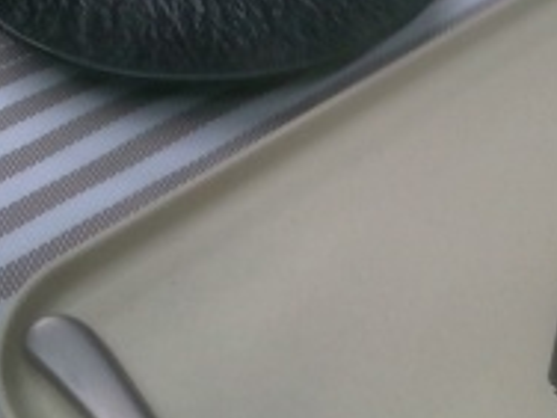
Give me the depth of the spot at (87, 197). Measure in cm. Number only. 21.3
From where this photo was taken, how far away is the spot at (481, 40)? Measure in cm. Number only. 26.5
The spot at (315, 383) vs the spot at (256, 40): is the first one farther from the camera? (yes/no) No.
camera to the spot at (460, 111) distance pls
Measure in cm. Number only. 24.4
